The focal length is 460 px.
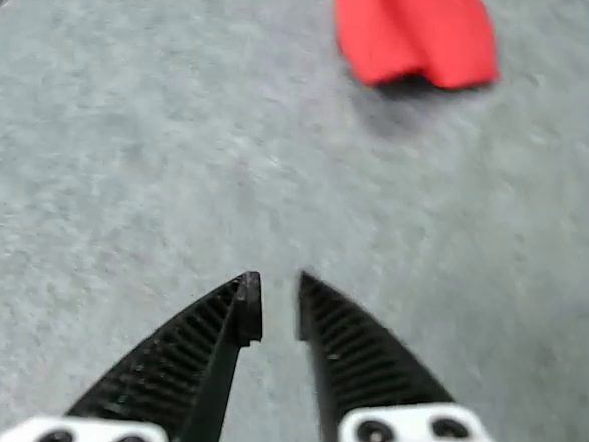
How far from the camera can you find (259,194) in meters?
0.310

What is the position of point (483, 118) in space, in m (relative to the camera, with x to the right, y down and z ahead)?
(0.124, -0.068, 0.306)

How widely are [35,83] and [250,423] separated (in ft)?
0.993

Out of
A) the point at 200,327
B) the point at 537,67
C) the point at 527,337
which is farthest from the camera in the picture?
the point at 537,67

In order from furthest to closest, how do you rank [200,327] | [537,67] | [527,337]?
1. [537,67]
2. [527,337]
3. [200,327]

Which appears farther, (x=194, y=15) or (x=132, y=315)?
(x=194, y=15)

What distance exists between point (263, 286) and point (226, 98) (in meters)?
0.141

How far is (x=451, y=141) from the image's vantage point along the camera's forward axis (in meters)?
0.304

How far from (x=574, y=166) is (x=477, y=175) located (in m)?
0.058

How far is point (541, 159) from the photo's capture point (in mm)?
295

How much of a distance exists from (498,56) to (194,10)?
228mm

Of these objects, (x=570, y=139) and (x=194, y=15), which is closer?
(x=570, y=139)

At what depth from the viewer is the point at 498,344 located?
27.1 cm

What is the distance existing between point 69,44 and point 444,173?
30.6cm

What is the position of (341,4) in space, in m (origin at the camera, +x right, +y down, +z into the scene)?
(0.032, -0.148, 0.311)

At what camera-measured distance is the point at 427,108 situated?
31.2cm

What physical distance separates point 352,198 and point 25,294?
0.234 metres

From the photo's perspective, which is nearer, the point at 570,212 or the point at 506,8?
the point at 570,212

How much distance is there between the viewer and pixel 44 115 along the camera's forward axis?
0.346 metres

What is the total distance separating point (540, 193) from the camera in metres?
0.290

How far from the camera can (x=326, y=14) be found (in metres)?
0.341

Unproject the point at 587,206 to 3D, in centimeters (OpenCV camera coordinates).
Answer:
(17.8, -0.9, 28.5)

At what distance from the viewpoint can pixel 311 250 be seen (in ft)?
0.971
